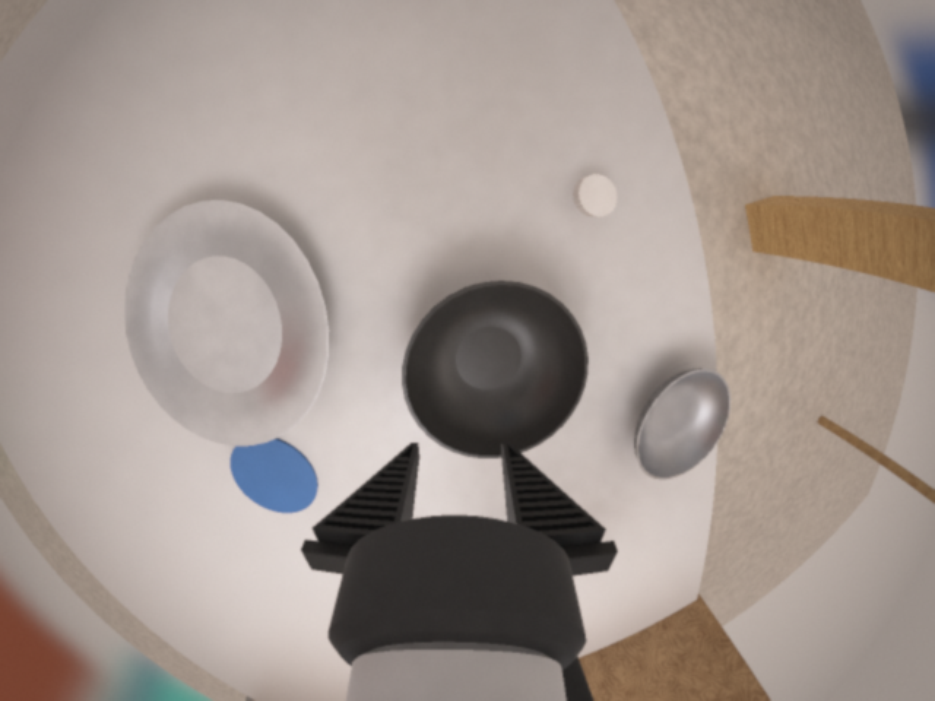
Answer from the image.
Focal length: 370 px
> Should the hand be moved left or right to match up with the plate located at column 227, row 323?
left
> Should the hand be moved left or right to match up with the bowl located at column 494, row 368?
right
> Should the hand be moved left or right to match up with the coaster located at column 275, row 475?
left
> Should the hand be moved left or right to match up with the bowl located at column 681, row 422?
right
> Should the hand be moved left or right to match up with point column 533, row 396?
right
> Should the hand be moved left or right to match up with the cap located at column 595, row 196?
right
